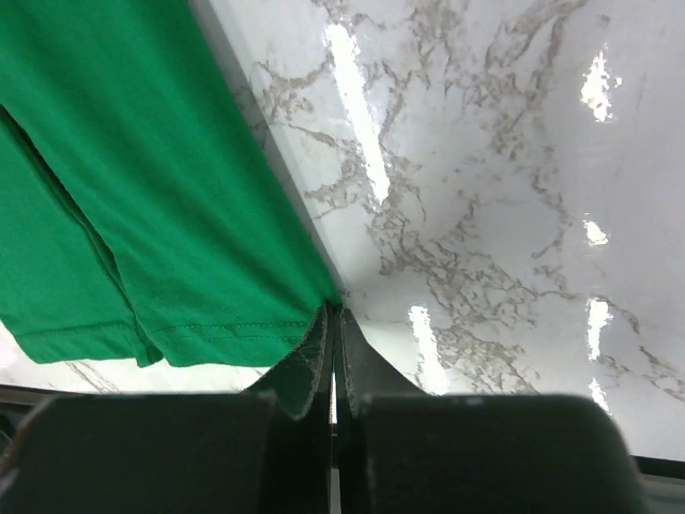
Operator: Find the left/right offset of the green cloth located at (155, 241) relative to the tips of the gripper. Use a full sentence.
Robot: Compared with the fingertips, the green cloth sits off to the side by 2.7 inches to the left.
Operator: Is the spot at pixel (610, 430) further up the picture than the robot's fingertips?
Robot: No.
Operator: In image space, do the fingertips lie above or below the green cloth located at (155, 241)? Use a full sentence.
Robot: In the camera image, the fingertips are below the green cloth located at (155, 241).
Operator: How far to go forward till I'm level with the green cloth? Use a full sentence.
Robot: Measured along the approach axis, the fingertips are short of the green cloth by 1.0 inches.
